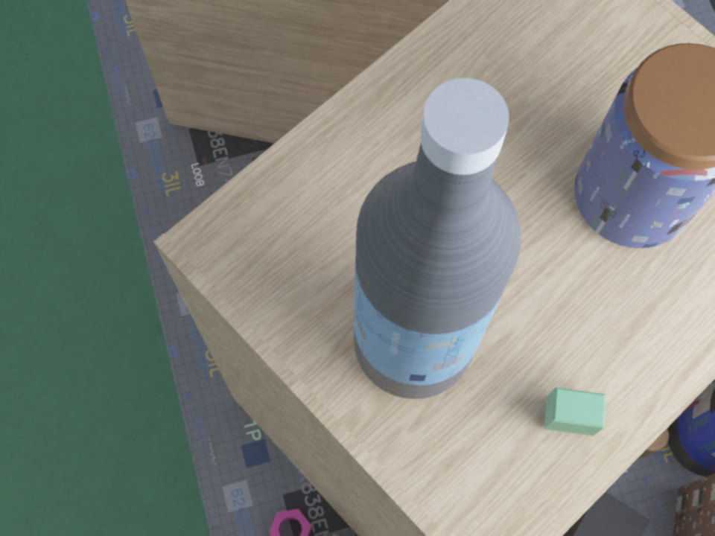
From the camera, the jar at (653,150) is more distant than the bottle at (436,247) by 125 mm.
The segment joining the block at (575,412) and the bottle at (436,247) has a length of 220 mm.
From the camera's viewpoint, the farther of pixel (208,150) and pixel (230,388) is pixel (208,150).
